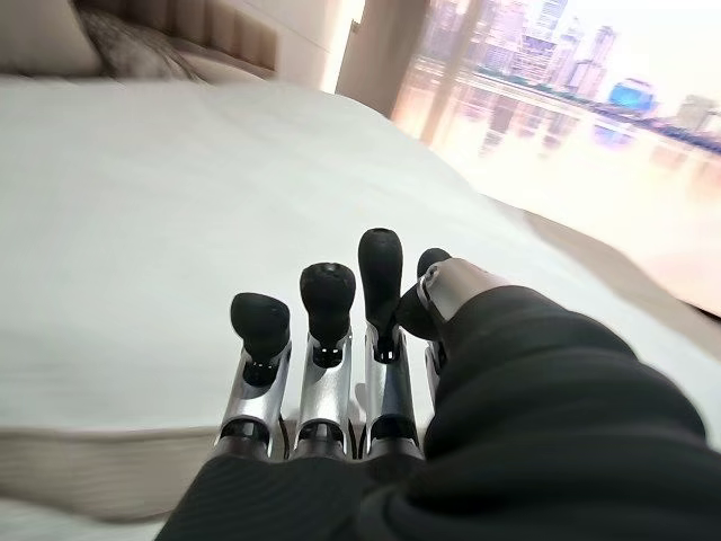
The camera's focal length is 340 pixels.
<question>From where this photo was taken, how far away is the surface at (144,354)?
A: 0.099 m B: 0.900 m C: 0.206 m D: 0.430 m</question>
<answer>C: 0.206 m</answer>
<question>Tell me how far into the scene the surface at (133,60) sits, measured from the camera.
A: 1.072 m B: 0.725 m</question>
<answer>A: 1.072 m</answer>
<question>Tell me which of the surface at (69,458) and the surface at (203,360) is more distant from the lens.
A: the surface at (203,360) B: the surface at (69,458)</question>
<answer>A: the surface at (203,360)</answer>
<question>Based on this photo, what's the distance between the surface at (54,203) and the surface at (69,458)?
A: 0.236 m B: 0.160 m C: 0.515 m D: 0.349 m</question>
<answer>A: 0.236 m</answer>
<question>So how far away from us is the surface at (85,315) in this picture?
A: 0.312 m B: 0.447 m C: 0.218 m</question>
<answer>C: 0.218 m</answer>
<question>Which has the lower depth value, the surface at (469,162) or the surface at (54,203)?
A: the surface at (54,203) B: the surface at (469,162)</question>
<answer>A: the surface at (54,203)</answer>
